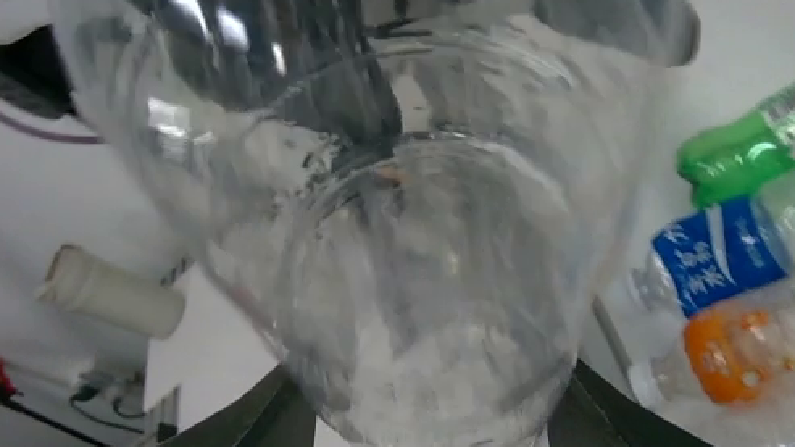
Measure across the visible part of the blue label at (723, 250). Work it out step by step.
Actual span: about 6.6 cm
Endpoints: (669, 273), (772, 231)
Span in the image = sqrt((772 - 669)^2 + (273 - 231)^2) = 111 px
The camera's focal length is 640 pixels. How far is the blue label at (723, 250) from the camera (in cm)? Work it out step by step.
Distance from the camera = focal length * actual span / span in the image = 640 * 6.6 / 111 = 38.1 cm
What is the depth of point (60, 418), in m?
1.362
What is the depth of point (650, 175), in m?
0.520
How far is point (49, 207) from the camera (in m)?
1.066
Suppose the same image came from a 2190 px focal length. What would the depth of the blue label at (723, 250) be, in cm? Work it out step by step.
Distance from the camera = focal length * actual span / span in the image = 2190 * 6.6 / 111 = 130.2 cm
